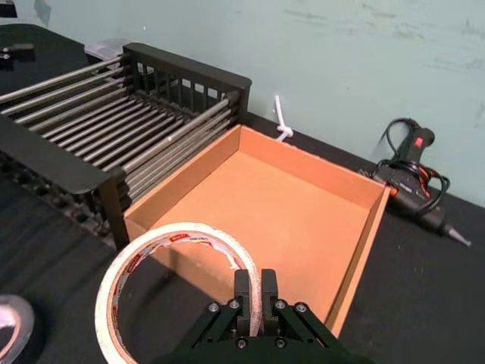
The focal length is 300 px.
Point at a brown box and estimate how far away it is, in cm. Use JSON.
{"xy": [305, 215], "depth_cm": 33.8}
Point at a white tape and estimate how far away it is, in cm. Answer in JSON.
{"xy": [183, 233], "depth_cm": 18.9}
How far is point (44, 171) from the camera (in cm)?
22.8
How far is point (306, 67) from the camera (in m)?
0.423
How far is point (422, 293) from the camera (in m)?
0.279
